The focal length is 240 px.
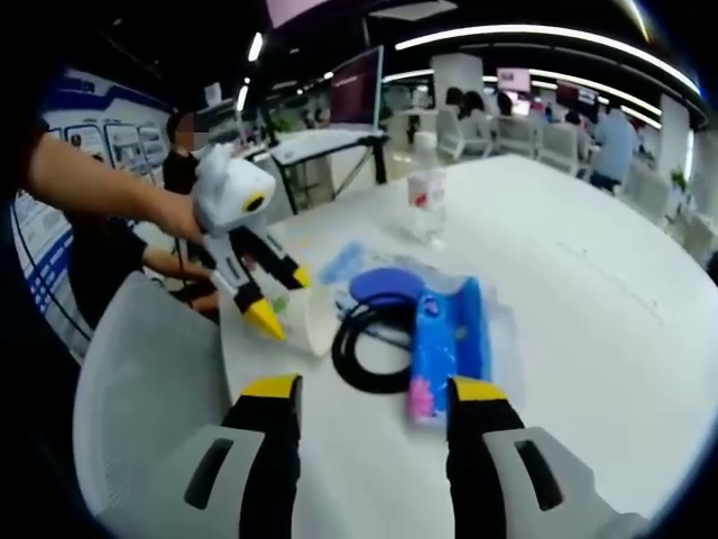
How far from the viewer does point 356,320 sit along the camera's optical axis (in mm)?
273

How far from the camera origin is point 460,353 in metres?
0.19

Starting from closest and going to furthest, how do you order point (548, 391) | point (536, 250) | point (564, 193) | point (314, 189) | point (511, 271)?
point (548, 391), point (511, 271), point (536, 250), point (564, 193), point (314, 189)

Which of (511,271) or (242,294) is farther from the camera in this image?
(511,271)

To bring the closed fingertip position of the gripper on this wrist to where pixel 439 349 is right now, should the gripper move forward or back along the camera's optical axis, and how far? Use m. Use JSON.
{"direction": "forward", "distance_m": 0.072}

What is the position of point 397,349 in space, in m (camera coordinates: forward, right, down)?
(0.247, 0.031, 0.083)

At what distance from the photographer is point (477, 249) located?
14.16 inches

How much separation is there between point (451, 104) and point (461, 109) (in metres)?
0.17

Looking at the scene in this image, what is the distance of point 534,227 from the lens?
39.1 cm

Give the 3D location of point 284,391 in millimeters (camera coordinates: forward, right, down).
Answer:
(86, -35, 49)

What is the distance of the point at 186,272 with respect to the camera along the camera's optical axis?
0.69 meters

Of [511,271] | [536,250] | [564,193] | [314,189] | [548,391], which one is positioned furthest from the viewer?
[314,189]

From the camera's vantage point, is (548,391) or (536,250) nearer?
(548,391)

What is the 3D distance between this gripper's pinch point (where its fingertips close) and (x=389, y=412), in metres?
0.10

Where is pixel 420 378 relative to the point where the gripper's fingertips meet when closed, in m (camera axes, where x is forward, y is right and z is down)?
(0.052, 0.031, 0.032)

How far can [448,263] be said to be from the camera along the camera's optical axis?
0.35m

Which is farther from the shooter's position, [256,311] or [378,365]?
[378,365]

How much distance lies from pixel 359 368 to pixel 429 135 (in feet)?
1.05

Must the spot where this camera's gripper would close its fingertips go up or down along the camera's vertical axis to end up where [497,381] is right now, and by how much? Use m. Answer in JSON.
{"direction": "down", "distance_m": 0.031}

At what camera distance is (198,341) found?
0.25 m

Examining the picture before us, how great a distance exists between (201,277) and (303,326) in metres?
0.76

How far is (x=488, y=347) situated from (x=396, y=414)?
0.340 feet

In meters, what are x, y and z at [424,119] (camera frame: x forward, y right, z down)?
(3.524, 0.989, -2.744)

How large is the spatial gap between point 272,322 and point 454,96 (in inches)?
114.82

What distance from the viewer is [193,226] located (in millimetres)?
195

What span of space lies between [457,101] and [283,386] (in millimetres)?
2893

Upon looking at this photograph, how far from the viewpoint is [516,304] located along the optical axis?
265 mm
